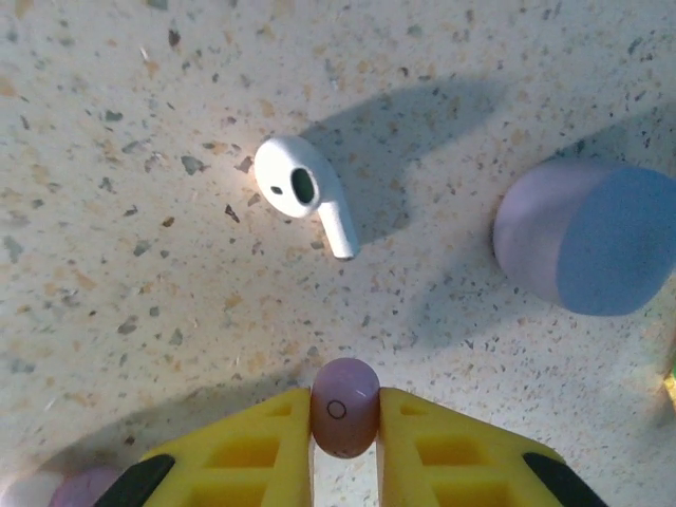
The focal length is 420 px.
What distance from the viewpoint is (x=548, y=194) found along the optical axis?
10.0 centimetres

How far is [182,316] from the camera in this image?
0.085 metres

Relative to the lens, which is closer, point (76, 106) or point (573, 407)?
point (76, 106)

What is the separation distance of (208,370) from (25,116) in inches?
2.29

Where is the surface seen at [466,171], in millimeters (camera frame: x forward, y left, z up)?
(106, -33, 22)

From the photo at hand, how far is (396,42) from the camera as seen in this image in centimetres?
8.7

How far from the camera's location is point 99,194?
72mm

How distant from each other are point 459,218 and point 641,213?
0.144 ft

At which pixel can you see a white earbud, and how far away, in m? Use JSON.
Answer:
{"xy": [301, 189], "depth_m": 0.072}

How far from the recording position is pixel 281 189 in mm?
73

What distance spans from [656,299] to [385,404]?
0.159 metres

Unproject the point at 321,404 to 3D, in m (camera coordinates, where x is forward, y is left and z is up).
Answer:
(0.084, 0.004, -0.030)

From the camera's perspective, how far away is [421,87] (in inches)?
3.65

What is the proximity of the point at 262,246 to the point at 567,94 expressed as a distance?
94 millimetres

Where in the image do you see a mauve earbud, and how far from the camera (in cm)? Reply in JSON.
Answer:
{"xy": [345, 402], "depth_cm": 8.3}

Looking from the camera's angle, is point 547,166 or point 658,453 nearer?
point 547,166

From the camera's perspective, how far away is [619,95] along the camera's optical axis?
0.405ft

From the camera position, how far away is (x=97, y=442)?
0.281ft

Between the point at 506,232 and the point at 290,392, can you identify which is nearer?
the point at 290,392
